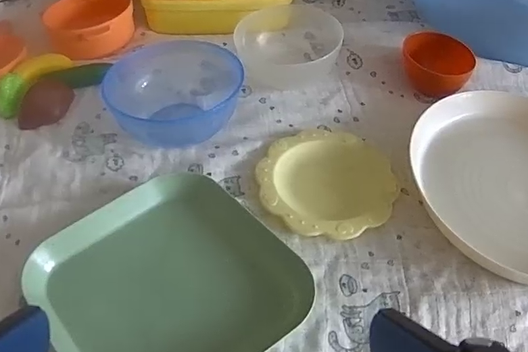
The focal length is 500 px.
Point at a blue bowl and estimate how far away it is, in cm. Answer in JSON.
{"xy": [172, 90], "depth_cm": 41.2}
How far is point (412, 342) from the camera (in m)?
0.112
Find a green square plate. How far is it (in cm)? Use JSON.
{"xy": [169, 296], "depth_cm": 28.8}
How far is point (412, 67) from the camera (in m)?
0.376
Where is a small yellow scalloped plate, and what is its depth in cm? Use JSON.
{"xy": [328, 183], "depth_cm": 33.6}
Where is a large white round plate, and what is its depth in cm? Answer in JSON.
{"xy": [524, 185], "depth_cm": 32.0}
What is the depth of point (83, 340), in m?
0.272
